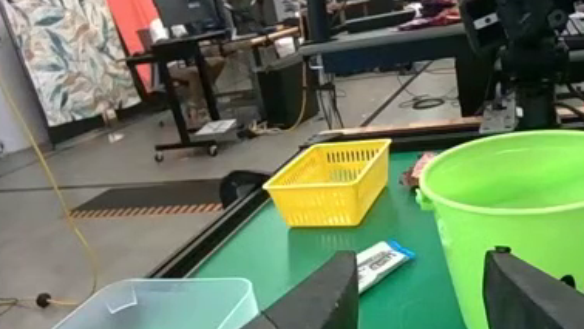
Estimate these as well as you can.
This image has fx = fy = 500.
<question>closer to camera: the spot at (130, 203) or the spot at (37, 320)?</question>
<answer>the spot at (37, 320)</answer>
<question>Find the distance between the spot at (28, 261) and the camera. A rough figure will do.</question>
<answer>3.1 m</answer>
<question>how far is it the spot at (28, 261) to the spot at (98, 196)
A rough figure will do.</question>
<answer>1.0 m</answer>
